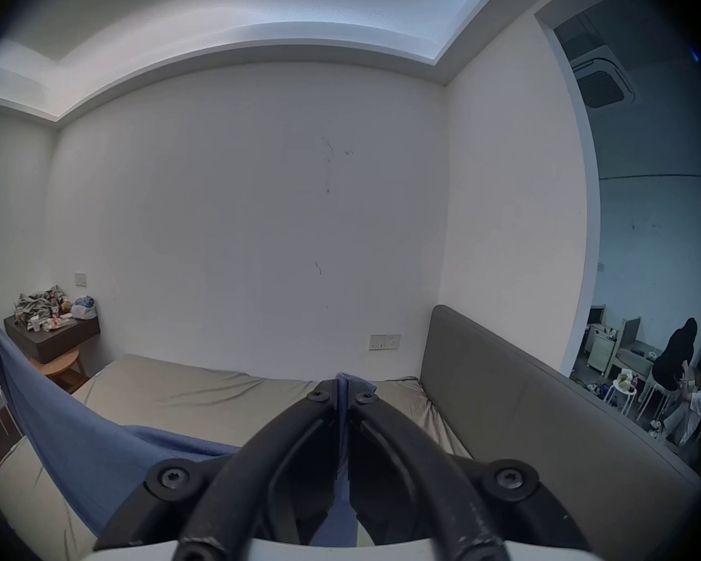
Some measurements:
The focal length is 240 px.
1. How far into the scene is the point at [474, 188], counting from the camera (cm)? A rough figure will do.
96cm.
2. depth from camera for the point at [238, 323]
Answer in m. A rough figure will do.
1.18m.
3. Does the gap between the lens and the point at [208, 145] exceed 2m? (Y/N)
N.
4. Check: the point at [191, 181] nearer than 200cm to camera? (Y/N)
Y.
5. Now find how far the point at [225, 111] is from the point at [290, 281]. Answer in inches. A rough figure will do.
41in.
